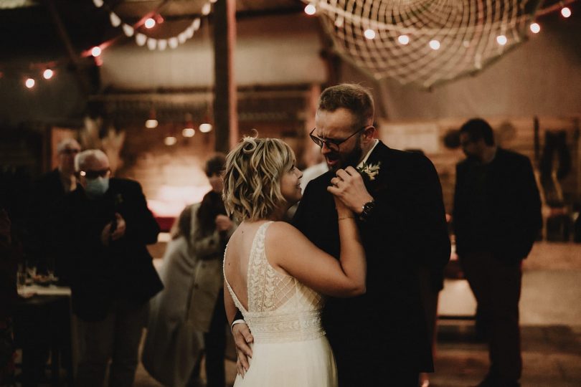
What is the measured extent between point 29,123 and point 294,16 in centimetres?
416

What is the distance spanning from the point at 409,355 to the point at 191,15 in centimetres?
696

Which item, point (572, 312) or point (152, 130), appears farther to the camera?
point (152, 130)

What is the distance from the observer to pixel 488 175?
4.77m

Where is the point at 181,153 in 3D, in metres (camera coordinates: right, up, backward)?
(-1.64, 0.60, -9.84)

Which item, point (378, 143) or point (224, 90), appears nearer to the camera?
point (378, 143)

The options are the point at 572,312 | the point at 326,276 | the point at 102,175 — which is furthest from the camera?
the point at 572,312

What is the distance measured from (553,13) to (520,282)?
3614mm

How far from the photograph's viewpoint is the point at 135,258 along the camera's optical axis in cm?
439

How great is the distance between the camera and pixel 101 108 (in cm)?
975

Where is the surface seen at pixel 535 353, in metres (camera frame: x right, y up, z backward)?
(2.20, -1.44, -5.89)

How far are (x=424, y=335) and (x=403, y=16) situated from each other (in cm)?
381

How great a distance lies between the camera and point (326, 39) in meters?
8.12

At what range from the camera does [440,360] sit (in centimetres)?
579

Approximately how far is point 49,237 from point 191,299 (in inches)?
41.5

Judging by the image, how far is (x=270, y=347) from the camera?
2.51 meters

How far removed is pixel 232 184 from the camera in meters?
2.48

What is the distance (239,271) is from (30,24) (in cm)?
826

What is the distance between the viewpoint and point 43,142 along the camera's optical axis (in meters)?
9.55

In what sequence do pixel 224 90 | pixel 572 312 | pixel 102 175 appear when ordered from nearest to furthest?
pixel 102 175
pixel 224 90
pixel 572 312

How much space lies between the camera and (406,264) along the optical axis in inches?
97.4

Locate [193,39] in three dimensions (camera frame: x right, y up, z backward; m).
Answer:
(-1.33, 2.11, -8.98)
